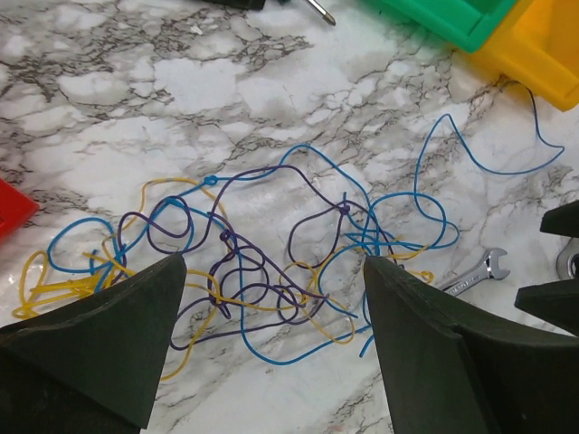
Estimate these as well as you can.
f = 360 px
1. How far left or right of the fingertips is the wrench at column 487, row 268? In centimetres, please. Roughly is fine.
right by 18 cm
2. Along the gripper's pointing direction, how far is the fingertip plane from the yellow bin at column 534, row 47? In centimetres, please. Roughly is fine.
approximately 23 cm
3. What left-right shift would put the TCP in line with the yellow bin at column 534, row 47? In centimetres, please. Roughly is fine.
right by 22 cm
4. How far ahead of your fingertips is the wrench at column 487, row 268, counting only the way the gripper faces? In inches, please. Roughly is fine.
approximately 3 in
